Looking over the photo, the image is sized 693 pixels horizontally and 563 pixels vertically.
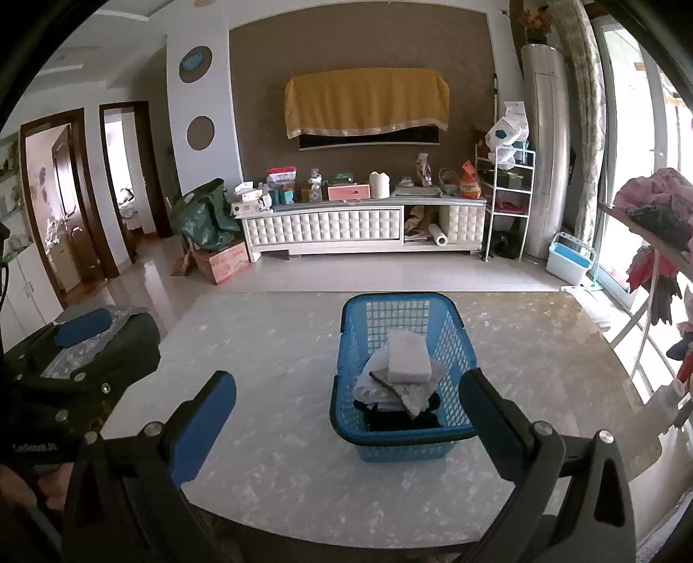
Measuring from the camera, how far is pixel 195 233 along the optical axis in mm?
1463

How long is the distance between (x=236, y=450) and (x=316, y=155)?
1.884 m

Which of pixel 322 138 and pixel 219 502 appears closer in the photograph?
pixel 219 502

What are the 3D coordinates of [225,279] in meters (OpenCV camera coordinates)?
(-0.849, -0.102, 1.681)

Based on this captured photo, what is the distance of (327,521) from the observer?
24.2 cm

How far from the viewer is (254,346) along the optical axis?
53.2 centimetres

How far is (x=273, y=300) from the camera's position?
26.77 inches

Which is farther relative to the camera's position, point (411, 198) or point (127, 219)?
point (127, 219)

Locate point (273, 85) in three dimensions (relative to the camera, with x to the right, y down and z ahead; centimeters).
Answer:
(-55.9, -154.9, 144.6)

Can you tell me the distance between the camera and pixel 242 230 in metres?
1.782

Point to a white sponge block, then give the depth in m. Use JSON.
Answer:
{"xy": [408, 357], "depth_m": 0.341}

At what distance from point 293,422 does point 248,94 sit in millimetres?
2164

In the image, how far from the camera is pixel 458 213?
63.00 inches

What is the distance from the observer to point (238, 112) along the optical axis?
1576 millimetres

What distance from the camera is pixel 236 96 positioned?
4.914ft

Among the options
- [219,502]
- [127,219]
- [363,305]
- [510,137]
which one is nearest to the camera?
[219,502]

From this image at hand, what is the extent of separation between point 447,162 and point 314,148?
96.5 cm

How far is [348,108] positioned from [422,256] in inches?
45.92

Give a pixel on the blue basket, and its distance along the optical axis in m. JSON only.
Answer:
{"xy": [403, 433], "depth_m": 0.226}
